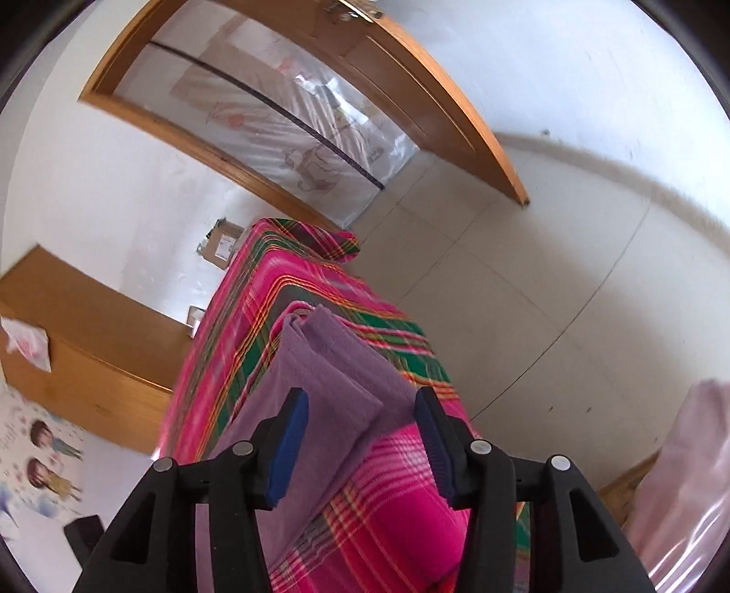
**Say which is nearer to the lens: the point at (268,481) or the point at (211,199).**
the point at (268,481)

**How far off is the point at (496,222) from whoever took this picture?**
roughly 94.9 cm

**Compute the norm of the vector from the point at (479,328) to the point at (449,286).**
roughly 23.0 cm

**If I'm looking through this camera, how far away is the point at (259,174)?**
roughly 133.5 cm

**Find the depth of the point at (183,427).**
roughly 41.1 cm

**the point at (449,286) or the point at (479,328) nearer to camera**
the point at (479,328)

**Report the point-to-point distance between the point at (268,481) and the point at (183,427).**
roughly 48.3 cm

